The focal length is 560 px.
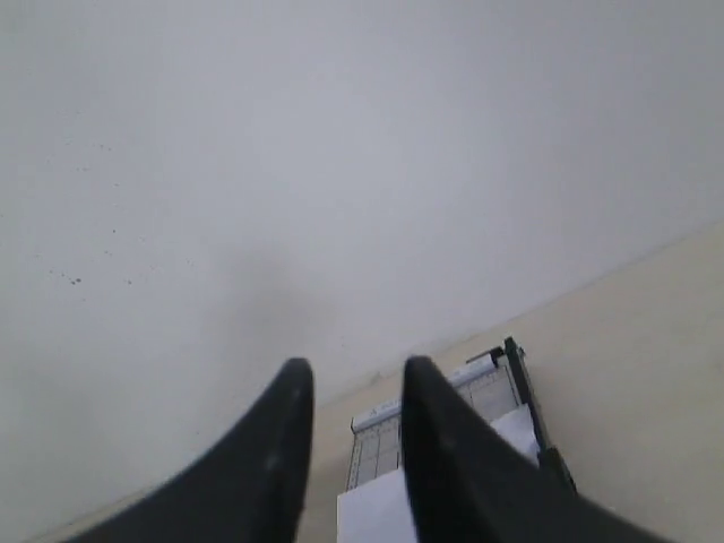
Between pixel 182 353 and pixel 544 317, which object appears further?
pixel 182 353

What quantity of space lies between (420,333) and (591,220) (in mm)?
247

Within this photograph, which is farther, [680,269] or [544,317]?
[544,317]

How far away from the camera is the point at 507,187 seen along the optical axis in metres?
0.641

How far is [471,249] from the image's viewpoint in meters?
0.672

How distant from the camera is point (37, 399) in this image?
824mm

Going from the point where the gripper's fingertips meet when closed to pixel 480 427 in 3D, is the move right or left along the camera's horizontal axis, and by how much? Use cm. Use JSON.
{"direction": "right", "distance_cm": 1.9}

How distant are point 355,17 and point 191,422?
0.590 meters

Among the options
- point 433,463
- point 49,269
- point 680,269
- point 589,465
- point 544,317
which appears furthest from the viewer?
point 49,269

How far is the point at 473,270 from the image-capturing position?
0.681 m

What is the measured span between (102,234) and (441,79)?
46.4 centimetres

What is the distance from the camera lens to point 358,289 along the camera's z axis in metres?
0.707

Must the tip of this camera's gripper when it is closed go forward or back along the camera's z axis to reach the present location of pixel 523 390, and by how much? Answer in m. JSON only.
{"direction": "forward", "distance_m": 0.365}

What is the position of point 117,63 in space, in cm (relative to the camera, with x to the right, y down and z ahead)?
(-27.7, -20.9, 64.0)

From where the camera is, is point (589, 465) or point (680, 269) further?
point (680, 269)

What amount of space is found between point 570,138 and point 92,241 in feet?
1.960

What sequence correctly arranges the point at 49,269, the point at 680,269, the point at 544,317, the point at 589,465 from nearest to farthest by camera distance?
the point at 589,465 < the point at 680,269 < the point at 544,317 < the point at 49,269

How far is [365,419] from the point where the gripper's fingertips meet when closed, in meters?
0.491

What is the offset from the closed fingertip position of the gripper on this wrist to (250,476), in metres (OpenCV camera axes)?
(-0.014, -0.002, -0.047)

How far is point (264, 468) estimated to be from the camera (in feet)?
0.246

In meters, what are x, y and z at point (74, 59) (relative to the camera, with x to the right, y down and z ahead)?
(-0.327, -0.216, 0.643)

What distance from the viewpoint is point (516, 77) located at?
600 mm

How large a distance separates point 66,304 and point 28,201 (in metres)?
0.145

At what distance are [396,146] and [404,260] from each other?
0.463ft

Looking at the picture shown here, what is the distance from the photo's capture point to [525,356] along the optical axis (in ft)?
2.002

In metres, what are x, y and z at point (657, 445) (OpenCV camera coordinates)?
(0.219, 0.145, 0.414)

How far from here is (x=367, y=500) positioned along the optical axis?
479 millimetres
